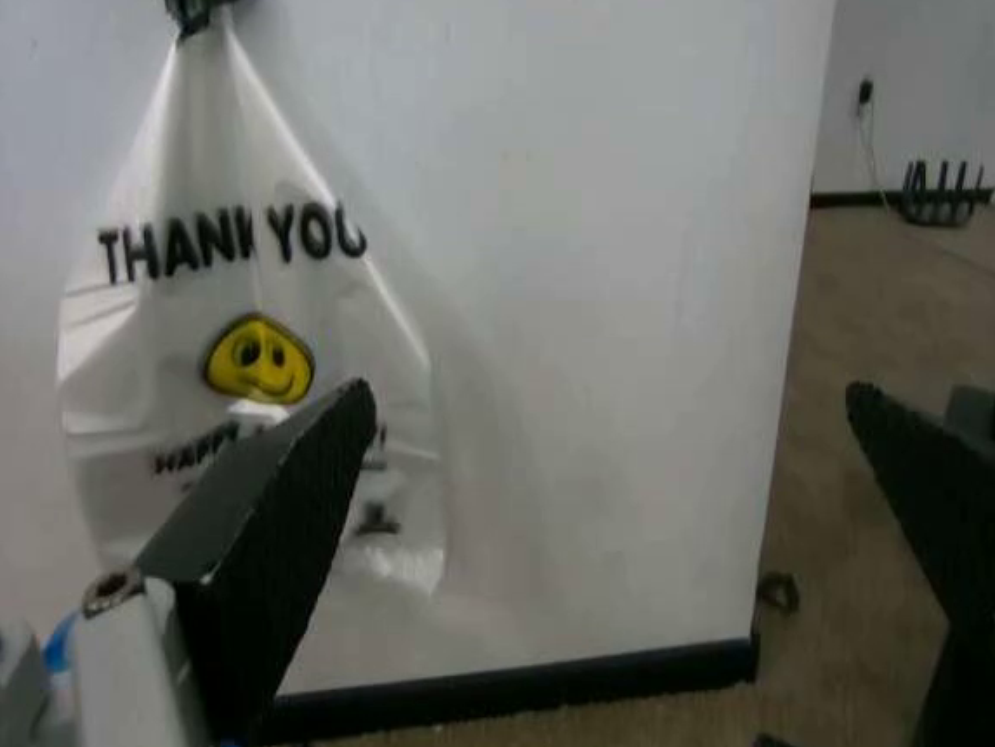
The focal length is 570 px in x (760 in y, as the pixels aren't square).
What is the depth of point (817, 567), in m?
0.88
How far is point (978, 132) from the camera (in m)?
2.65
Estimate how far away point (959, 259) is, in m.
2.19
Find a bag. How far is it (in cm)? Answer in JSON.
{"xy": [228, 296], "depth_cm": 47.6}
